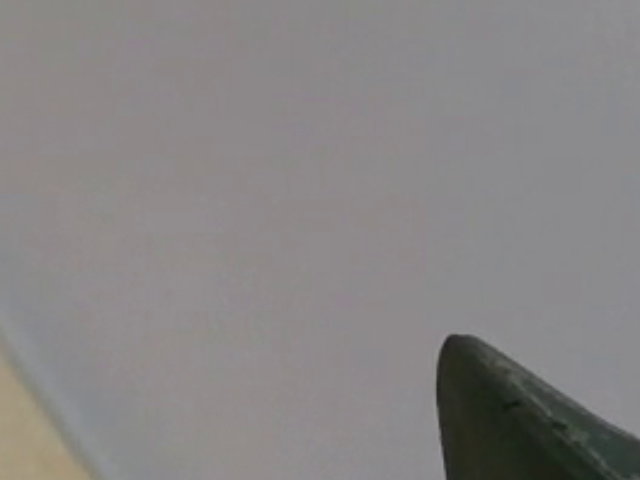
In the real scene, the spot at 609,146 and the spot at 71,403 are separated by 41.6 centimetres, point to point.
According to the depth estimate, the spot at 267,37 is 62.2 centimetres from the camera.
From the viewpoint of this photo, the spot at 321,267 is 69.2 centimetres away.
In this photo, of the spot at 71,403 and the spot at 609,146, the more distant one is the spot at 71,403.
